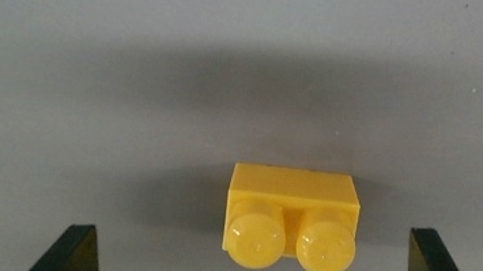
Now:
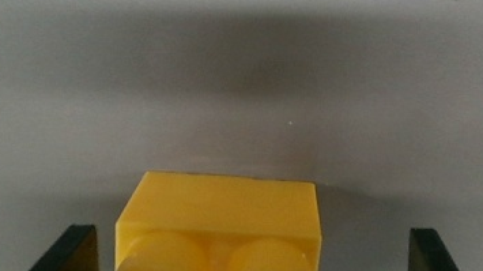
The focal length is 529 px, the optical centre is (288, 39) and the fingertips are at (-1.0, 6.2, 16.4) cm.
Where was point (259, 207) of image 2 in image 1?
[316, 188]
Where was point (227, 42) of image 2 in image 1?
[287, 75]
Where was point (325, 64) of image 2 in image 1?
[358, 94]
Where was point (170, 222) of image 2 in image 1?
[260, 193]
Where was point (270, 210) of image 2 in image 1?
[324, 190]
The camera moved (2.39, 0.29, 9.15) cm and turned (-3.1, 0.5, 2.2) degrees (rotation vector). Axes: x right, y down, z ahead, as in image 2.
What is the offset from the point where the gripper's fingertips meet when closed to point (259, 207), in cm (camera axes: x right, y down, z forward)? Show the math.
Same point in image 1: (316, 188)
Lens distortion: small
Corrected for the turn = (316, 188) rotated by (3.1, -0.5, -2.2) degrees = (316, 156)
Disparity in x = 316 - 259 = 57 px
Pixels from centre = 316 - 288 = 28 px
Depth = (focal length * move right - pixels from centre * move ahead) / disparity = (529 * 2.39 - 28 * 9.15) / 57 = (1264.31 - 256.2) / 57 = 1008.11 / 57 = 17.7 cm
Right of the camera = (x - centre x) * depth / focal length = (259 - 288) * 17.7 / 529 = -1.0 cm
Down from the camera = (y - centre y) * depth / focal length = (207 - 39) * 17.7 / 529 = 5.6 cm
Offset = (right, down, depth) - fingertips = (-1.0, 5.6, 17.7) - (-1.0, 6.2, 16.4) = (0.0, -0.6, 1.3) cm
Is that point where the fingertips would close? maybe
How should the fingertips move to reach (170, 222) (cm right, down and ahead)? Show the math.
Same point in image 1: (260, 193)
Lens distortion: small
Corrected for the turn = (260, 193) rotated by (3.1, -0.5, -2.2) degrees = (261, 164)
Disparity in x = 261 - 170 = 91 px
Pixels from centre = 261 - 288 = -27 px
Depth = (focal length * move right - pixels from centre * move ahead) / disparity = (529 * 2.39 - (-27) * 9.15) / 91 = (1264.31 - (-247.05)) / 91 = 1511.36 / 91 = 16.6 cm
Right of the camera = (x - centre x) * depth / focal length = (170 - 288) * 16.6 / 529 = -3.7 cm
Down from the camera = (y - centre y) * depth / focal length = (222 - 39) * 16.6 / 529 = 5.7 cm
Offset = (right, down, depth) - fingertips = (-3.7, 5.7, 16.6) - (-1.0, 6.2, 16.4) = (-2.7, -0.5, 0.2) cm
Is that point where the fingertips would close? maybe
